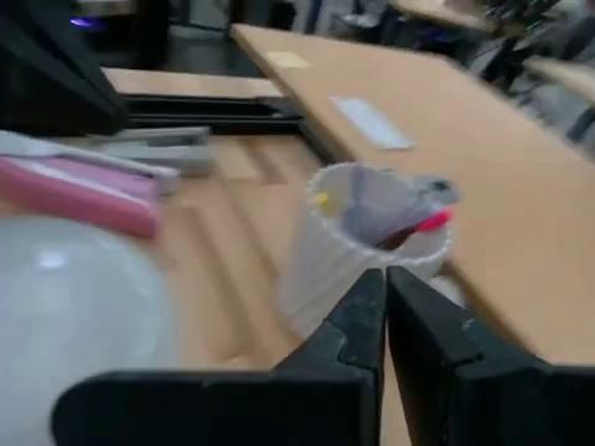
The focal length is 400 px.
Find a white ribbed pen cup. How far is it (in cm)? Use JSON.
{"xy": [331, 255], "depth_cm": 27.2}
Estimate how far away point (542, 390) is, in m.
0.035
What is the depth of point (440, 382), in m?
0.061
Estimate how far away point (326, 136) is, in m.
0.661
